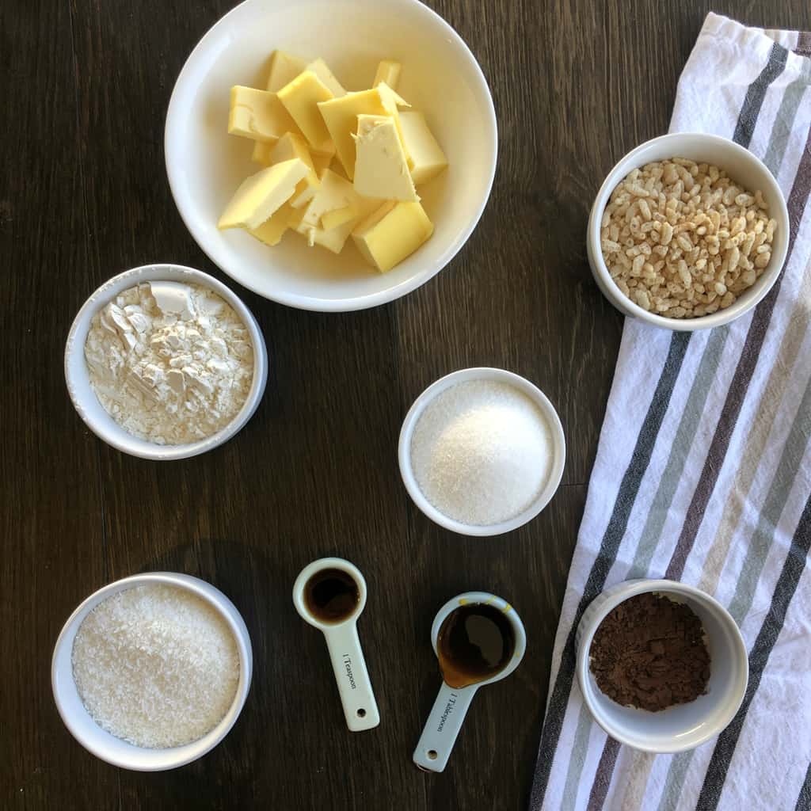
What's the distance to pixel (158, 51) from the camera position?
48.5cm
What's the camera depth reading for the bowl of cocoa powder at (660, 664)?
48.5cm
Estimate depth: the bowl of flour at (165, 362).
45.0cm
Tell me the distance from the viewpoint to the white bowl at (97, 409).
46.3cm
